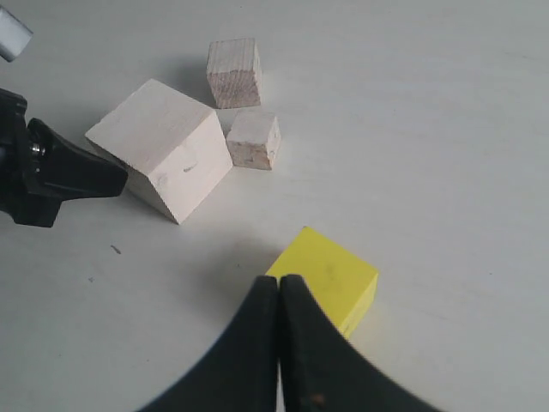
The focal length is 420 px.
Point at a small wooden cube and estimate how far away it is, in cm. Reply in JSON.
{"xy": [166, 136], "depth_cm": 34.3}
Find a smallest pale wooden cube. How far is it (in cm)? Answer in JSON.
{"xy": [254, 139], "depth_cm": 38.1}
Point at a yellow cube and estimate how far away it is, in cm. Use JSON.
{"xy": [341, 282], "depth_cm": 27.5}
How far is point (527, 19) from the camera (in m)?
0.47
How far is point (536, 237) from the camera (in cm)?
33.7
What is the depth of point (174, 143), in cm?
33.7
